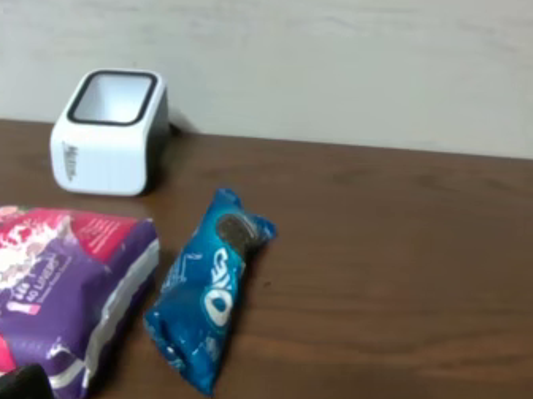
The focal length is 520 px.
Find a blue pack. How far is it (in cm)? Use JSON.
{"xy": [189, 314], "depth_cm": 30.2}
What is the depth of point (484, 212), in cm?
48.4
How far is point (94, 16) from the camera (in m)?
0.552
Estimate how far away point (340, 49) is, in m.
0.550
